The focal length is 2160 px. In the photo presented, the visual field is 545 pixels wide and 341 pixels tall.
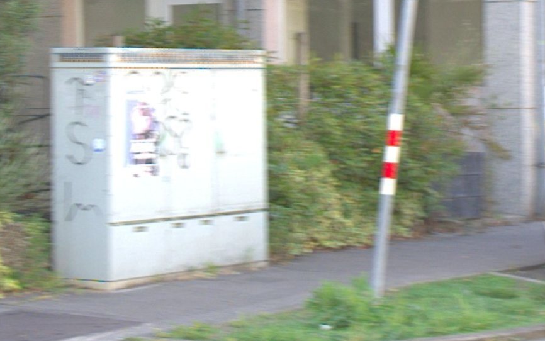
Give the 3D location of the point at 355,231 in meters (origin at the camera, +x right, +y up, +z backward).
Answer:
(0.69, -0.50, -17.94)

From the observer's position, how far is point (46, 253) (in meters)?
14.7

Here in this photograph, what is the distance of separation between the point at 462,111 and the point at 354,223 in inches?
86.5

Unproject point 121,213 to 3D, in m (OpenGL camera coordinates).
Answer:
(-1.03, -0.29, -14.70)

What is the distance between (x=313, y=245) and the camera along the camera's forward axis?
17.2 meters

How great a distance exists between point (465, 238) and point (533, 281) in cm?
337

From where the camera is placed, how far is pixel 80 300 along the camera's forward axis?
46.5 feet

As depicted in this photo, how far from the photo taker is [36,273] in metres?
14.7

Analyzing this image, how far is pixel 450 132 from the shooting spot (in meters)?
19.0

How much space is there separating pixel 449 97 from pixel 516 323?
22.0 ft

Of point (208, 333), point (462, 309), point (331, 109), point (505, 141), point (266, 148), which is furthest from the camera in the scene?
point (505, 141)

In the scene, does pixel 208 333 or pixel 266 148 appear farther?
pixel 266 148

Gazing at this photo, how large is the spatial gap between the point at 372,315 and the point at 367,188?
508 cm

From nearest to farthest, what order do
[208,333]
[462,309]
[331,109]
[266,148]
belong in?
1. [208,333]
2. [462,309]
3. [266,148]
4. [331,109]

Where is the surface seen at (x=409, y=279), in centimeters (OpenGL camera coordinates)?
(98, -77, -1558)

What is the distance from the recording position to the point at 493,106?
21.8 metres

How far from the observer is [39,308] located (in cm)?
1382

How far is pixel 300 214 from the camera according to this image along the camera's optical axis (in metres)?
16.8

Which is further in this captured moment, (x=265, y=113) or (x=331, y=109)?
(x=331, y=109)

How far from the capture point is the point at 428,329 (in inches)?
518

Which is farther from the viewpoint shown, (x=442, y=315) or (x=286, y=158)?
(x=286, y=158)

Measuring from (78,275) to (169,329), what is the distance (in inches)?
76.0

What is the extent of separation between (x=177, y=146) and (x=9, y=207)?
149 centimetres
